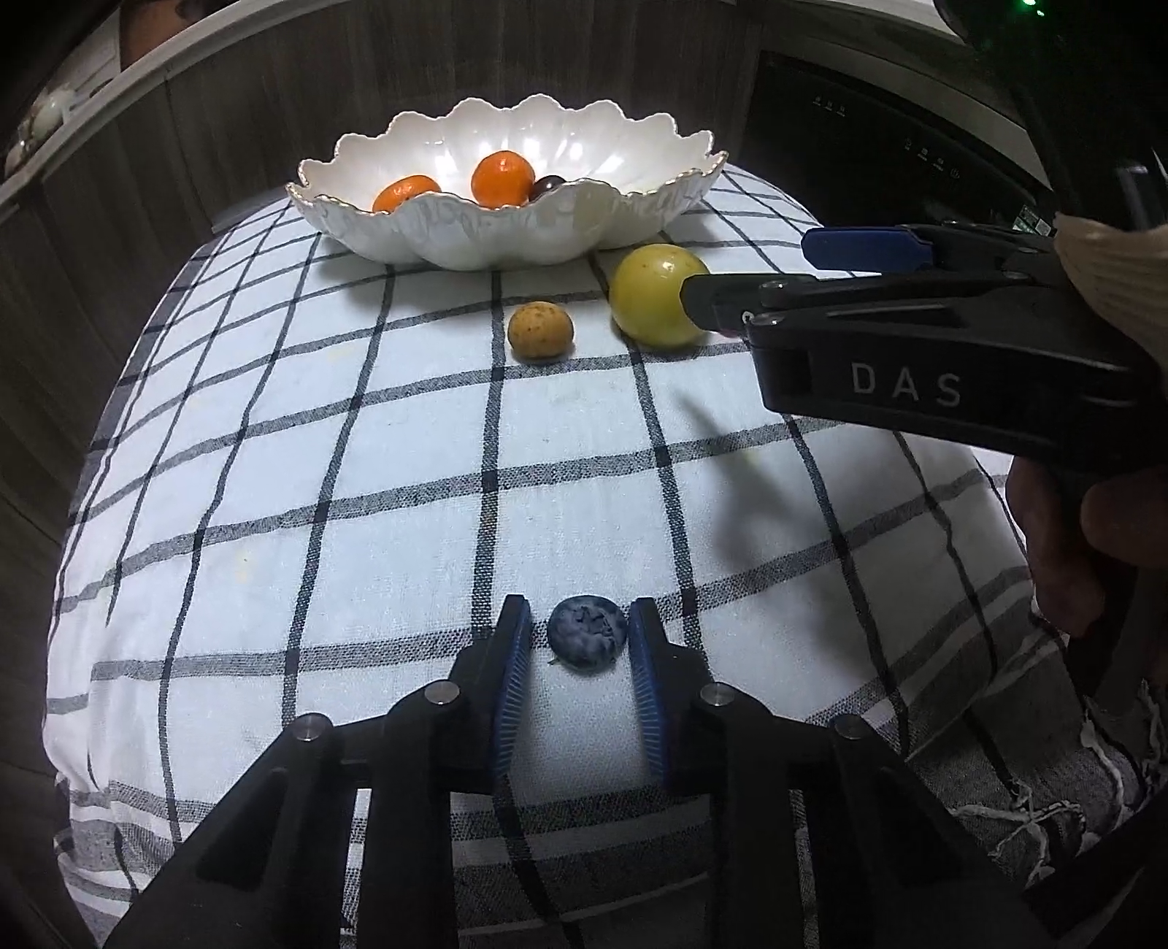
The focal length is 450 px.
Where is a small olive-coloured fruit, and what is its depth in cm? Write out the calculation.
Position in the image: (541, 331)
Endpoints: (506, 330), (573, 330)
Apparent size = 573 − 506 = 67 px
True size ≈ 2.7 cm
Depth = focal length × true size ÷ apparent size = 450 × 2.7 ÷ 67 = 18.1 cm
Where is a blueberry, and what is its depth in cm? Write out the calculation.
Position in the image: (585, 627)
Endpoints: (588, 595), (588, 671)
Apparent size = 671 − 595 = 76 px
True size ≈ 2.1 cm
Depth = focal length × true size ÷ apparent size = 450 × 2.1 ÷ 76 = 12.4 cm
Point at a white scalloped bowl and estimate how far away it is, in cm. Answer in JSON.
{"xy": [630, 172], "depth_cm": 28.6}
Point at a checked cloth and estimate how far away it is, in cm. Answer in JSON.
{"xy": [326, 469], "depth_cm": 15.3}
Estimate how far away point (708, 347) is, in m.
0.195
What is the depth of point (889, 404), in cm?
6.1
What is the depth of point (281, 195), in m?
0.502
